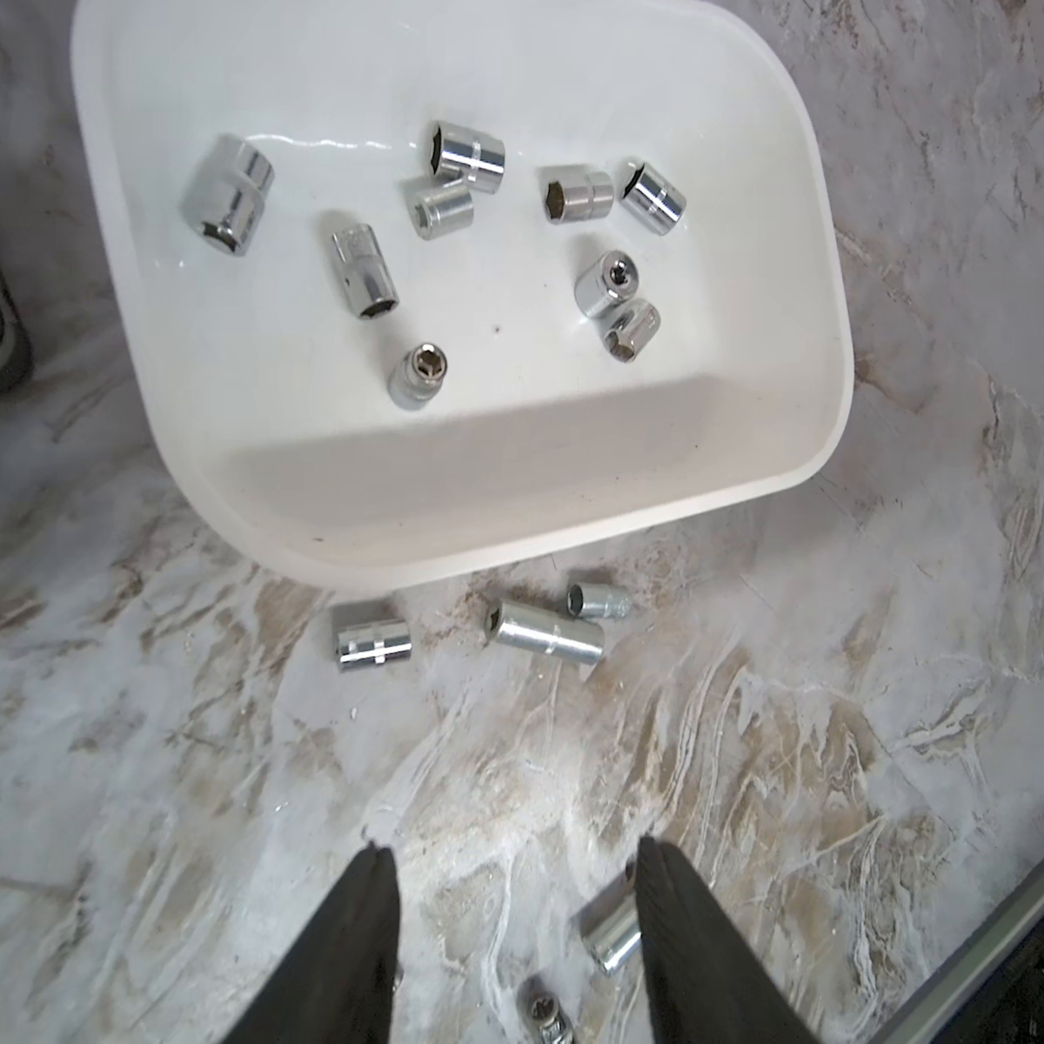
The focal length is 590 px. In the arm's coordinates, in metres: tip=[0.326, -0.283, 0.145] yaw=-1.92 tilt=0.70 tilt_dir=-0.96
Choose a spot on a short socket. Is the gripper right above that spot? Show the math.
Short socket: at (609, 280)
Spot straight below the gripper: (366, 725)
Gap right in the picture: about 0.087 m
Gap up in the picture: about 0.162 m
Picture right, in the arm's axes = (cos(yaw), sin(yaw)) = (cos(-1.92), sin(-1.92)) = (-0.342, -0.940)
Picture up, in the arm's axes = (-sin(yaw), cos(yaw)) = (0.940, -0.342)
Move = gap right * picture right + gap up * picture up = 0.087 * (-0.342, -0.940) + 0.162 * (0.940, -0.342) = (0.123, -0.137) m
Goal = tip + move = (0.326, -0.283) + (0.123, -0.137) = (0.449, -0.420) m
Length of the move = sqrt(0.123^2 + (-0.137)^2) = 0.184 m
Lined up (within 0.02 m)? 0.184 >= 0.02, so no
